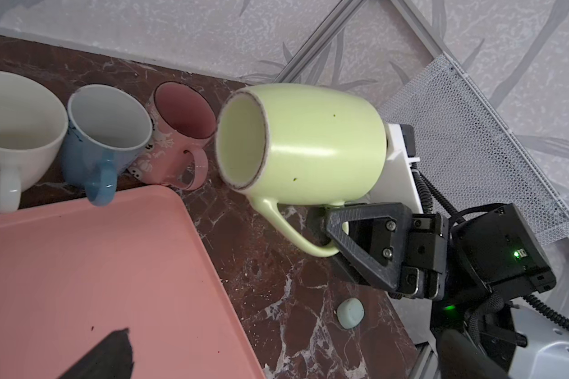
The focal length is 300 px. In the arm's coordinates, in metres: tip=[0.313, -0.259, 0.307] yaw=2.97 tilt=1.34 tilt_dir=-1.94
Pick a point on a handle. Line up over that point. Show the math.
Handle: pixel (281, 222)
Where the gripper would land: below the picture
Gap right in the picture: about 0.035 m
Gap up in the picture: about 0.092 m
Picture right, in the arm's axes = (cos(yaw), sin(yaw)) = (cos(2.97), sin(2.97)) = (-0.985, 0.171)
Picture up, in the arm's axes = (-sin(yaw), cos(yaw)) = (-0.171, -0.985)
Move = gap right * picture right + gap up * picture up = 0.035 * (-0.985, 0.171) + 0.092 * (-0.171, -0.985) = (-0.050, -0.085) m
New position = tip + move = (0.313, -0.259) + (-0.050, -0.085) = (0.263, -0.344) m
Length of the move = sqrt((-0.050)^2 + (-0.085)^2) = 0.099 m
Lined up already (within 0.02 m)? 0.099 >= 0.02, so no
